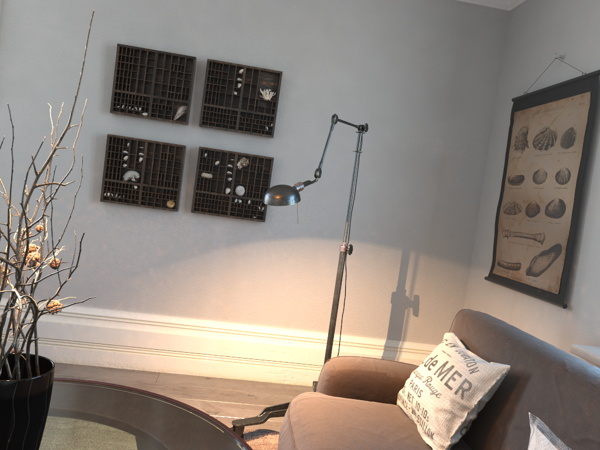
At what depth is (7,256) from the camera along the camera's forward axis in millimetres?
1101

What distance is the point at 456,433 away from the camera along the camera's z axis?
1.77 m

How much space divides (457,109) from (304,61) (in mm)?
1070

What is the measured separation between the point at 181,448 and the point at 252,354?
1.94m

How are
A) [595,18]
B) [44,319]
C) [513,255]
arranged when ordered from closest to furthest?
[595,18] → [513,255] → [44,319]

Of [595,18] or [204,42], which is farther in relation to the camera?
[204,42]

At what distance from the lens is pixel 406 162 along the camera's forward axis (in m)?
3.45

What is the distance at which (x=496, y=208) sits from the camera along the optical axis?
330 centimetres

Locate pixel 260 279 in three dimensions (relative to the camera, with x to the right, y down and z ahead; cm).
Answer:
(-26, 38, 338)

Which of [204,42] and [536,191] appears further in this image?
[204,42]

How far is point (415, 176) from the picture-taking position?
11.4ft

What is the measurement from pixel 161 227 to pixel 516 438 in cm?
235

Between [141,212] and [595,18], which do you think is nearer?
[595,18]

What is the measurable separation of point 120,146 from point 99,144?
16cm

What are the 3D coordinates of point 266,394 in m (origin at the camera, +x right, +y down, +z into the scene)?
(-0.20, 1.06, 3.18)

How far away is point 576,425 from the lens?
4.73ft

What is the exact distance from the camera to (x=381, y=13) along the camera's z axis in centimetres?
337

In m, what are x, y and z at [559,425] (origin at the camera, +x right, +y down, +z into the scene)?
(0.75, 0.59, 1.50)

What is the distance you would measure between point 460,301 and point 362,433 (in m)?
1.99

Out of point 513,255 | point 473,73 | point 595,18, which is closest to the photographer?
point 595,18

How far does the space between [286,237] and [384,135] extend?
93 centimetres

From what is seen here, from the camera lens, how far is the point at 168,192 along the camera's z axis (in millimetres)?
3267

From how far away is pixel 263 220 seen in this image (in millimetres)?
3304
